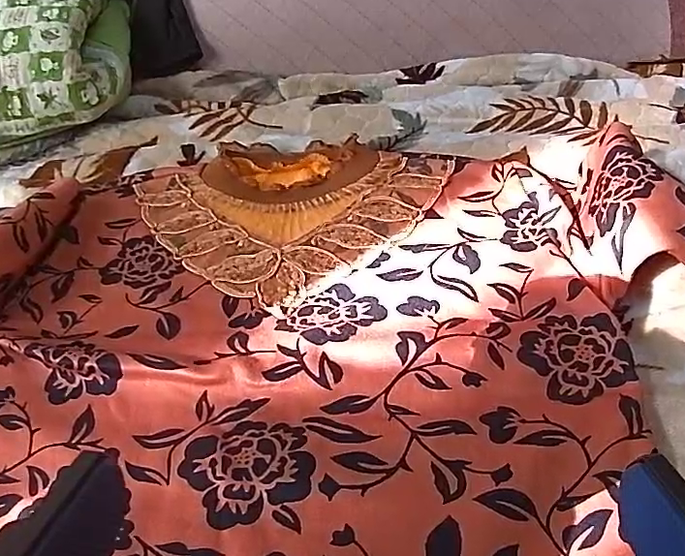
How much distance separates the camera from point <68, 217>?
[1] 2410 mm
[2] 1102 mm
[3] 5273 mm
[4] 504 mm
[4] 504 mm
what depth is point <279, 402> at
[1] 344 mm
[2] 545 mm
[1] 344 mm
Of point <169, 509> and point <587, 197>, which lies nearer to the camera?
[1] point <587, 197>
[2] point <169, 509>
[2] point <169, 509>
From the camera's point of view, which is nearer: point <396, 169> or point <515, 465>?
[1] point <396, 169>
[2] point <515, 465>
[2] point <515, 465>
